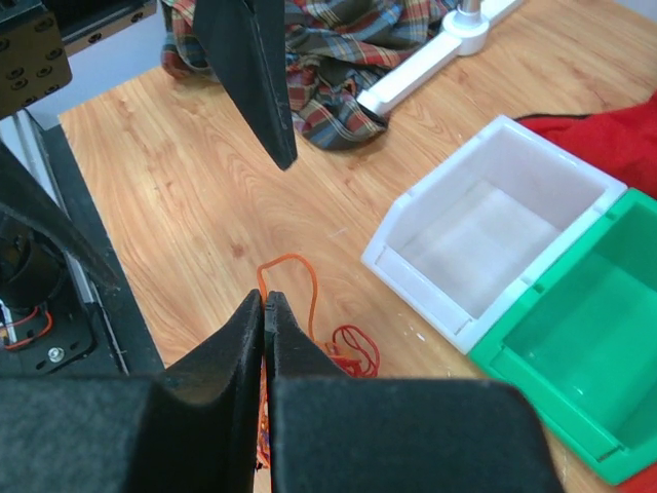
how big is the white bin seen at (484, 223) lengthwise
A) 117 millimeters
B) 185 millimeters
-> B
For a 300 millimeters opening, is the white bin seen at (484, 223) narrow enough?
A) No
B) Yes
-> B
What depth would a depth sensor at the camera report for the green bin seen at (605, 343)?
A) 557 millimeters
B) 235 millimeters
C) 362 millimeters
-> C
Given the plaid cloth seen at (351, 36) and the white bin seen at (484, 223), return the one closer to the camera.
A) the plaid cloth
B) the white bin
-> B
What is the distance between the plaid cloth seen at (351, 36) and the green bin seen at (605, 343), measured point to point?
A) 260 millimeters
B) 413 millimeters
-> B
